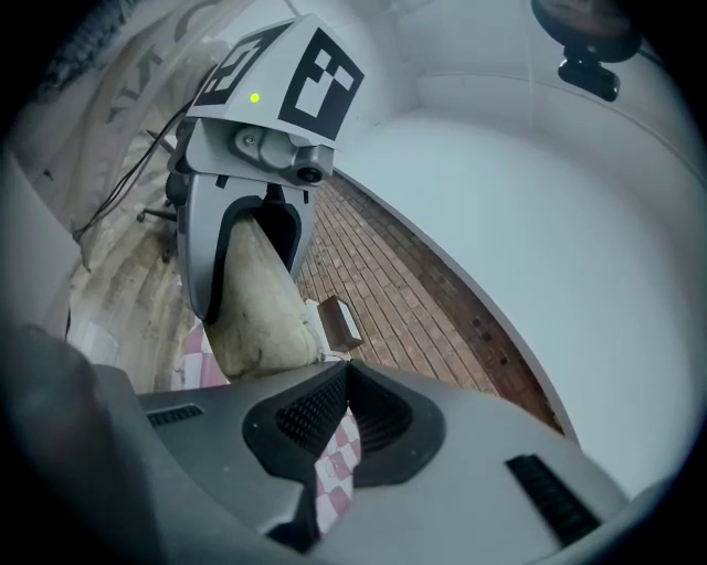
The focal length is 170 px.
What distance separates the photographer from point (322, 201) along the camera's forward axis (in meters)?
1.581

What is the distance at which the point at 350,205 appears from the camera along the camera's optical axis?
4.358ft

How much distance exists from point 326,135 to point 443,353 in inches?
29.41

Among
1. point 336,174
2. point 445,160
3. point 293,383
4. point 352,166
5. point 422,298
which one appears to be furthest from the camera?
point 336,174

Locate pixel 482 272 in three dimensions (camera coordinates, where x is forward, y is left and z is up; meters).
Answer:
(0.562, -0.499, 0.037)

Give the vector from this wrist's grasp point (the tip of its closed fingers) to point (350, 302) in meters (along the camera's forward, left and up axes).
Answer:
(0.787, 0.014, -0.062)

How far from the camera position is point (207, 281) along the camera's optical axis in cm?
10.1

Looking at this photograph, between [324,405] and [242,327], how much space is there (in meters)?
0.080

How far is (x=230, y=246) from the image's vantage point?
0.365 feet

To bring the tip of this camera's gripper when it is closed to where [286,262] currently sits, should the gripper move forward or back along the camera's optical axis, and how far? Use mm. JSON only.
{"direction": "forward", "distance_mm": 49}

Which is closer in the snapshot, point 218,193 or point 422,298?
point 218,193

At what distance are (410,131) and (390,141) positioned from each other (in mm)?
273

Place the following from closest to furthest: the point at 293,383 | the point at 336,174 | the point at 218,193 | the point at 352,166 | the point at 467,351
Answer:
the point at 293,383 → the point at 218,193 → the point at 467,351 → the point at 352,166 → the point at 336,174

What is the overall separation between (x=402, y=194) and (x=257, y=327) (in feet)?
3.580

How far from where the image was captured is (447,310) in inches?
26.40

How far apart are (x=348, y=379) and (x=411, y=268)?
2.674 ft

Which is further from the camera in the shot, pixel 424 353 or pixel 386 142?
pixel 386 142

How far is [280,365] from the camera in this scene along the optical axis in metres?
0.098

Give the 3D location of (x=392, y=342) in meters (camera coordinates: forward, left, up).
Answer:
(0.708, -0.169, -0.272)

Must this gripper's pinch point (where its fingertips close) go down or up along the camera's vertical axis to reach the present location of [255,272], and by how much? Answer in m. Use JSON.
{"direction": "up", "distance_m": 0.060}

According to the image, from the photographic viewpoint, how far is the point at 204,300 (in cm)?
10.3

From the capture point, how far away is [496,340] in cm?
52.9

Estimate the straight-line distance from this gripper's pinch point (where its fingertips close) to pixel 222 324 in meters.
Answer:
0.098

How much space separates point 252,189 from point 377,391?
15.4 centimetres

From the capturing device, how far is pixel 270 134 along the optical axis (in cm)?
8.9

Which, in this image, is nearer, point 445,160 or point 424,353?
point 424,353

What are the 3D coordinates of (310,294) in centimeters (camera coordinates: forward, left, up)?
(104.5, 27.9, -8.0)
